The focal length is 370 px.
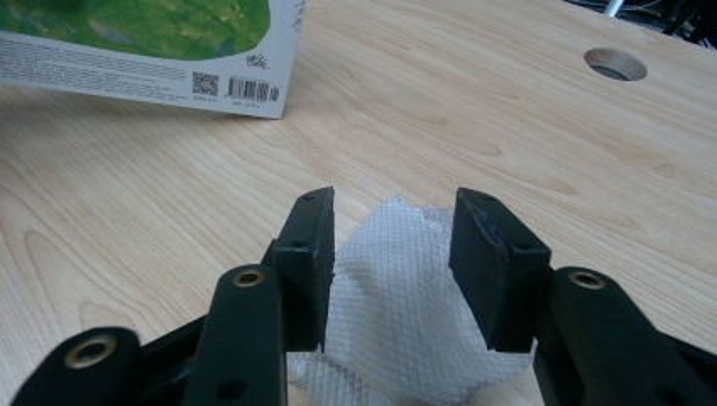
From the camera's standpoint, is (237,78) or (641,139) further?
(641,139)

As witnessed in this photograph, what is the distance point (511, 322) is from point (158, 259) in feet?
0.557

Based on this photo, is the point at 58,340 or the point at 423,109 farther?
the point at 423,109

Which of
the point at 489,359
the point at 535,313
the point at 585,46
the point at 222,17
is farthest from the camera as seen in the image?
the point at 585,46

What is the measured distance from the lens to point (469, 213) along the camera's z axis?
0.301 ft

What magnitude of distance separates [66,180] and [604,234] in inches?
12.10

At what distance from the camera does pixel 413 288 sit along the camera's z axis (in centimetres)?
13.7

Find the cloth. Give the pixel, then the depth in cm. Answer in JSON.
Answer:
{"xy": [398, 288], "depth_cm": 13.7}

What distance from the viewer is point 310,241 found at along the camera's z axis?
76 millimetres

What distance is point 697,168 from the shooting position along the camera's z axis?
237 millimetres

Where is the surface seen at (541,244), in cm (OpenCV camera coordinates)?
(3.7, 0.9, 7.4)

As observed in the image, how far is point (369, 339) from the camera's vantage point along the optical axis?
0.443 ft

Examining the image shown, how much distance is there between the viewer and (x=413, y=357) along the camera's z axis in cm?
12.4

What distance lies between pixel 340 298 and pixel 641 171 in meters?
0.213

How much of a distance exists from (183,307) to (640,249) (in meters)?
0.236

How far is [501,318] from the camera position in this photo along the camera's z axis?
7.6 centimetres

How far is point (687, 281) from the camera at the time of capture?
0.186 meters

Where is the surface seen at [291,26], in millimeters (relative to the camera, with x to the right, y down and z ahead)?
(-39, -103, 213)
